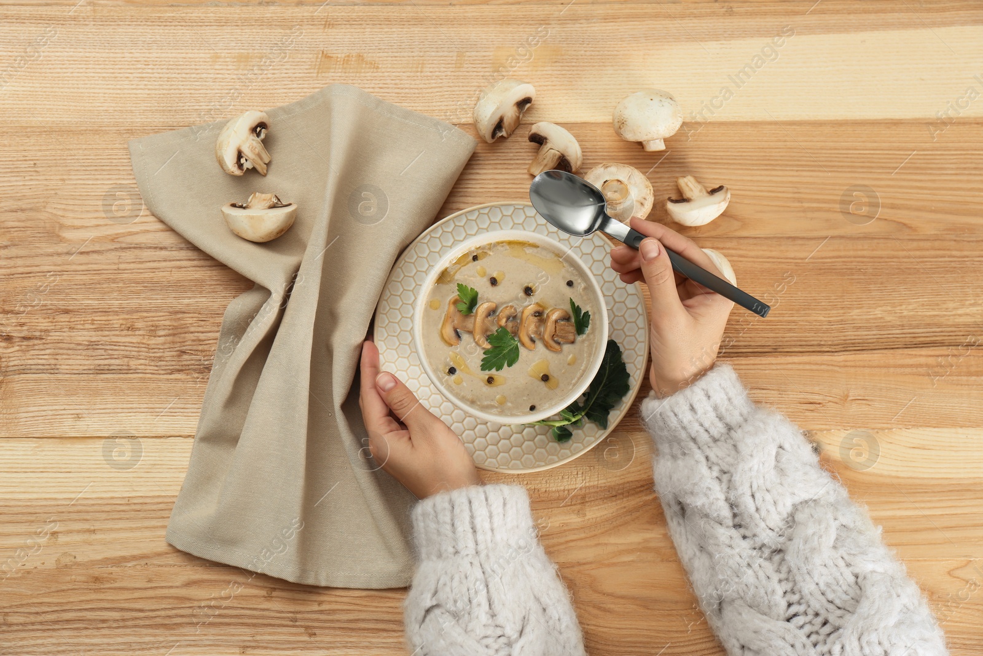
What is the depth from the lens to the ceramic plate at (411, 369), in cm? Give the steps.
Edge pixels: (372, 337), (648, 337)
Physical span across the line of sight ≈ 20.6 cm
Apparent span = 648 − 372 = 276 px
Focal length ≈ 1010 px
Depth = focal length × physical span ÷ apparent span = 1010 × 20.6 ÷ 276 = 75.4 cm
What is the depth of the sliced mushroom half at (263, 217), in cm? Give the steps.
Edge pixels: (221, 208), (296, 208)
Physical span across the line of sight ≈ 5.8 cm
Apparent span = 296 − 221 = 75 px
Depth = focal length × physical span ÷ apparent span = 1010 × 5.8 ÷ 75 = 78.1 cm
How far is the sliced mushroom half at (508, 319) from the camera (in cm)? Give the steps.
Edge pixels: (512, 305), (512, 334)
Physical span across the line of sight ≈ 2.2 cm
Apparent span = 334 − 305 = 29 px
Depth = focal length × physical span ÷ apparent span = 1010 × 2.2 ÷ 29 = 76.6 cm
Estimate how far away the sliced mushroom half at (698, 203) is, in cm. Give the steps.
Edge pixels: (668, 197), (721, 213)
Physical span across the line of sight ≈ 4.3 cm
Apparent span = √((721 − 668)² + (213 − 197)²) = 55 px
Depth = focal length × physical span ÷ apparent span = 1010 × 4.3 ÷ 55 = 79.0 cm
